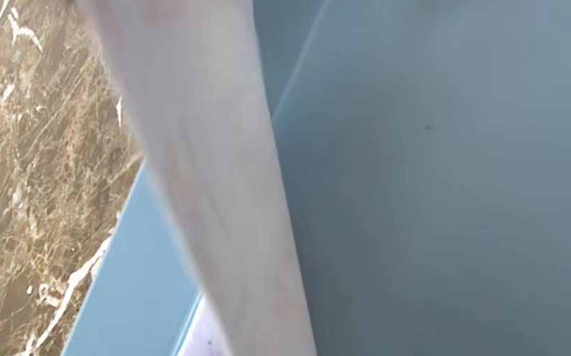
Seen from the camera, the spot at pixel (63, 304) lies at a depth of 22 centimetres.
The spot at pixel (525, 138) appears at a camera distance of 13 centimetres.
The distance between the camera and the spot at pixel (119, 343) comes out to 16 centimetres.
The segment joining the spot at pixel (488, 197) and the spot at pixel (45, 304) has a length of 21 centimetres.
